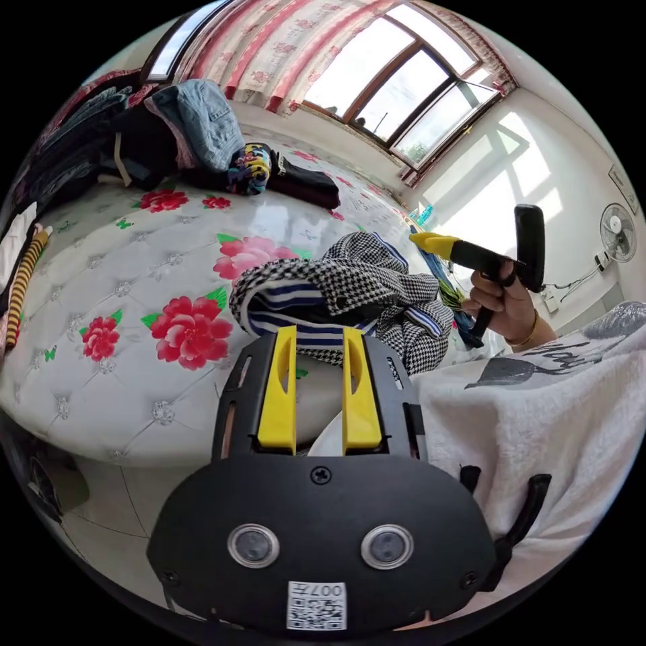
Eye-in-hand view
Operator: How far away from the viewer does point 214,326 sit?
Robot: about 26.2 centimetres
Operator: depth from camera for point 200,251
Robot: about 30.6 centimetres
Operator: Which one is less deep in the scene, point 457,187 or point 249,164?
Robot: point 249,164
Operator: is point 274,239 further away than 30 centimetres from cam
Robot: yep
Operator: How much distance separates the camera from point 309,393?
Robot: about 27.1 centimetres
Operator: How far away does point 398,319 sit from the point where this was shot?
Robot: about 43.7 centimetres
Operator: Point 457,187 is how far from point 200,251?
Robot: about 232.9 centimetres
